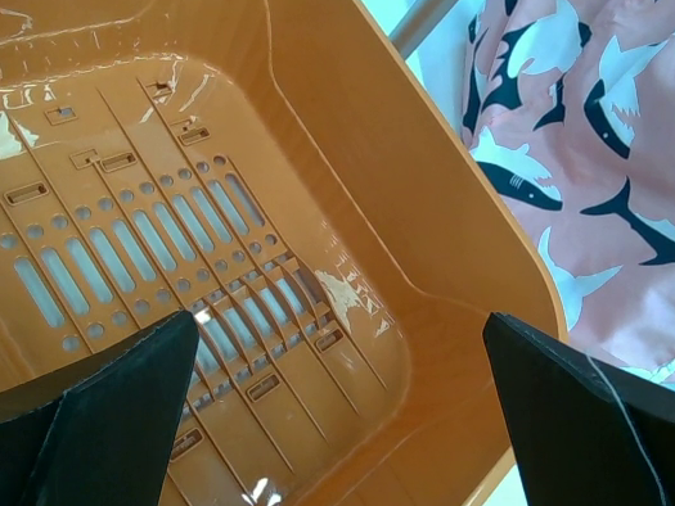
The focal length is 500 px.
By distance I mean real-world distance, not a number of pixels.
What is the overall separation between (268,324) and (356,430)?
10.3 centimetres

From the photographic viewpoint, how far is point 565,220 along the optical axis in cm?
43.3

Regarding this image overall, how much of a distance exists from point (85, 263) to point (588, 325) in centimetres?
37.2

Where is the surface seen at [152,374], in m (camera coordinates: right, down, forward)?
(-0.043, 0.028, 0.117)

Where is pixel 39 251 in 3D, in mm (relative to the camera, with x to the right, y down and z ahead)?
(-193, -1, 326)

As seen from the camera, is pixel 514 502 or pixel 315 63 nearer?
pixel 315 63

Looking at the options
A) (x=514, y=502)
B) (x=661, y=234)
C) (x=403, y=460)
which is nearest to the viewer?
(x=403, y=460)

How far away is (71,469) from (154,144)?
340 millimetres

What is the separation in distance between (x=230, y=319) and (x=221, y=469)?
0.101 metres

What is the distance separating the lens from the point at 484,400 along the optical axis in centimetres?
30.7

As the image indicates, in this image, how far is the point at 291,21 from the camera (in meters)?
0.361

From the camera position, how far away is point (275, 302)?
0.381m

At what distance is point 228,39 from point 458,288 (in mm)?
266

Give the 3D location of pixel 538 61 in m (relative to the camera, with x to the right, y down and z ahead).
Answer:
(0.188, -0.180, 0.464)

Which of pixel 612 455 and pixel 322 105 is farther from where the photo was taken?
pixel 322 105

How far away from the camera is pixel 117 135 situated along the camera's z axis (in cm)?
37.6

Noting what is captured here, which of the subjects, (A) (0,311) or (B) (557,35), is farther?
(B) (557,35)

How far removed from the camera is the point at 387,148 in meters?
0.349

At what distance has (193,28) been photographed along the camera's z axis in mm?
398

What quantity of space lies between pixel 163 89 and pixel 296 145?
0.114 metres

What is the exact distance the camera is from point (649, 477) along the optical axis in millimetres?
70

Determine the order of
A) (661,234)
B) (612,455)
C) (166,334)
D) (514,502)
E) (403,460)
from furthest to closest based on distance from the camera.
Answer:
(514,502), (661,234), (403,460), (166,334), (612,455)

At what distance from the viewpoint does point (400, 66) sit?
0.315 m
